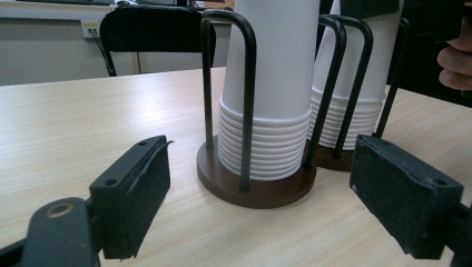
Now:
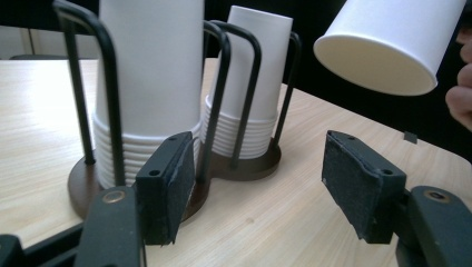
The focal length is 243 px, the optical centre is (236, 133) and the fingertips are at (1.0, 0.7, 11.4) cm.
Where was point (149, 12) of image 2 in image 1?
[279, 9]
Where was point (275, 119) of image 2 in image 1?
[380, 107]
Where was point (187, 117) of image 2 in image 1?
[300, 105]
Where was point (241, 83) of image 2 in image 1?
[347, 73]
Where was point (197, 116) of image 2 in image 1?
[308, 104]
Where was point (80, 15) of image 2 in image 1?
[228, 15]
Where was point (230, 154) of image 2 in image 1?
[334, 144]
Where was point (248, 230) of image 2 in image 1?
[361, 216]
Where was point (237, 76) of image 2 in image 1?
[347, 65]
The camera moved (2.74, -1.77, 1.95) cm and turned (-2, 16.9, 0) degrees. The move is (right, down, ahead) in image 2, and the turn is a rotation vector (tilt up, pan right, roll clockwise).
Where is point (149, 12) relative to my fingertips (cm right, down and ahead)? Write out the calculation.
Same point in image 1: (279, 9)
Lens distortion: small
Without the rotation = (279, 9) rotated by (2, -16.9, 0) degrees = (207, -1)
Shift in x = 207 - 149 = 58 px
Pixels from centre = 207 - 236 = -29 px
Depth = (focal length * move right - pixels from centre * move ahead) / shift = (243 * 2.74 - (-29) * 1.95) / 58 = (665.82 - (-56.55)) / 58 = 722.37 / 58 = 12.5 cm
Right of the camera = (x - centre x) * depth / focal length = (149 - 236) * 12.5 / 243 = -4.5 cm
Down from the camera = (y - centre y) * depth / focal length = (12 - 133) * 12.5 / 243 = -6.2 cm
From the fingertips = (right, down, depth) - fingertips = (-4.5, -6.2, 12.5) - (1.0, 0.7, 11.4) = (-5.5, -6.9, 1.1) cm
Would closing now pinch that exact spot? no
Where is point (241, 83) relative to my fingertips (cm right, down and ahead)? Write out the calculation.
Same point in image 1: (347, 73)
Lens distortion: small
Without the rotation = (347, 73) rotated by (2, -16.9, 0) degrees = (269, 69)
Shift in x = 269 - 241 = 28 px
Pixels from centre = 269 - 236 = 33 px
Depth = (focal length * move right - pixels from centre * move ahead) / shift = (243 * 2.74 - 33 * 1.95) / 28 = (665.82 - 64.35) / 28 = 601.47 / 28 = 21.5 cm
Right of the camera = (x - centre x) * depth / focal length = (241 - 236) * 21.5 / 243 = 0.4 cm
Down from the camera = (y - centre y) * depth / focal length = (83 - 133) * 21.5 / 243 = -4.4 cm
From the fingertips = (right, down, depth) - fingertips = (0.4, -4.4, 21.5) - (1.0, 0.7, 11.4) = (-0.6, -5.1, 10.1) cm
Would closing now pinch that exact spot? no
